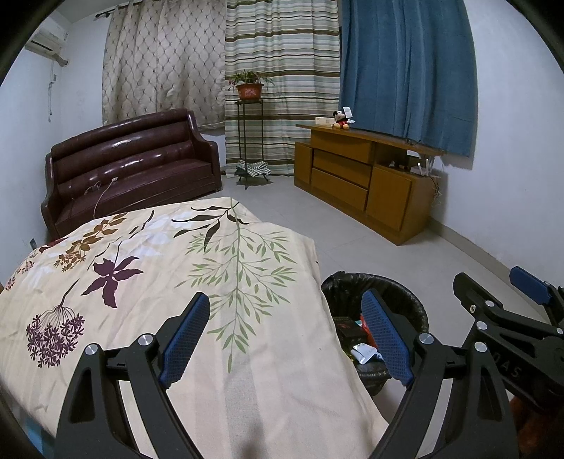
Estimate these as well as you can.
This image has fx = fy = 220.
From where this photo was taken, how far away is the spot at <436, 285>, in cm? About 105 cm
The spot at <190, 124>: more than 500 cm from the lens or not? No
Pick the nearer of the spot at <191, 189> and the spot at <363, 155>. The spot at <363, 155>
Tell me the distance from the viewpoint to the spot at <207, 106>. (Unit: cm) About 220 cm
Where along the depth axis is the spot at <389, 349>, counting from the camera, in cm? About 7 cm
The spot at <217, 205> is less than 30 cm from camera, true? No
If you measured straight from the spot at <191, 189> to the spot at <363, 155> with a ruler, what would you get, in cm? About 157 cm
